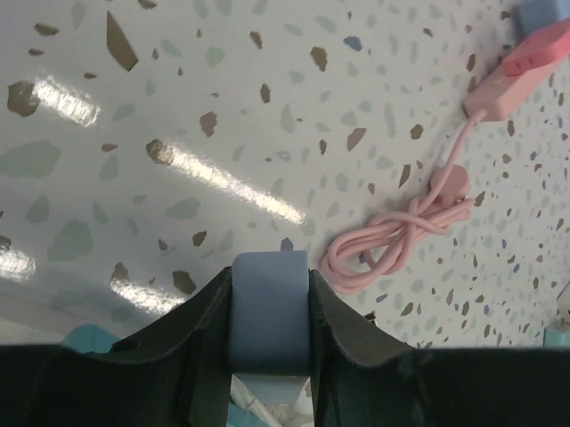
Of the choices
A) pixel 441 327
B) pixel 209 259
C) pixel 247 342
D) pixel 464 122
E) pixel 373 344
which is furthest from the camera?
pixel 441 327

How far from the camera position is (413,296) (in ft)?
1.24

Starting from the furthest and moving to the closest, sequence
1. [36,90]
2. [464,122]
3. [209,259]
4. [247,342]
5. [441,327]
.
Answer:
[441,327], [464,122], [209,259], [36,90], [247,342]

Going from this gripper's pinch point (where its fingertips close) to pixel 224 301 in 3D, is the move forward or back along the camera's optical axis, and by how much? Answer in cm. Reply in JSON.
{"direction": "back", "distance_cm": 3.6}

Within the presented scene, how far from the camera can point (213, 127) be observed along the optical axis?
243 millimetres

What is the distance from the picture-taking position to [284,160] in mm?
275

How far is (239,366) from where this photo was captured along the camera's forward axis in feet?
0.35

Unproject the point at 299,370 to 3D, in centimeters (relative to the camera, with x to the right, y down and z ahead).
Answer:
(0.3, 4.7, 10.6)

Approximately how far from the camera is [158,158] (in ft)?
0.75

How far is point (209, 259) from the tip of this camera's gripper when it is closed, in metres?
0.12

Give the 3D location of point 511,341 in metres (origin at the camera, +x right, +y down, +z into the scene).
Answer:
(0.327, 0.185, 0.507)

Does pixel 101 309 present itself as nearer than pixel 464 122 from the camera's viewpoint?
Yes

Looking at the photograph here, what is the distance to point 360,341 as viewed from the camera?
75 mm

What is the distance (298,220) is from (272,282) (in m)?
0.17

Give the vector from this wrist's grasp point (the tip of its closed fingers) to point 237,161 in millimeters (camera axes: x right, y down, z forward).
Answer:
(-31, -65, 107)

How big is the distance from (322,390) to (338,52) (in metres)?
0.27

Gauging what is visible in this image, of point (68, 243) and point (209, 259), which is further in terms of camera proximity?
point (209, 259)

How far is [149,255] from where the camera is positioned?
0.762ft

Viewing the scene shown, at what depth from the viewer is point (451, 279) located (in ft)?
1.35

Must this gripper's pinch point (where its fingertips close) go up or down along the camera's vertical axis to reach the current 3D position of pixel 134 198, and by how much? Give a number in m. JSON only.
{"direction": "up", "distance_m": 0.036}

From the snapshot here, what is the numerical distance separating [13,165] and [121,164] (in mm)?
54

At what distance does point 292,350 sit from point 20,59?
0.21 m

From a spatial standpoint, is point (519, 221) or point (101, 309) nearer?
point (101, 309)

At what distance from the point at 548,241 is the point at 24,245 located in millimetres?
637

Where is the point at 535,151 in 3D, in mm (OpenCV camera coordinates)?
(334, -88, 468)

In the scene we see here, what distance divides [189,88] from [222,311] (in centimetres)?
17.5

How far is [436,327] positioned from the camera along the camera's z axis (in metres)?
0.41
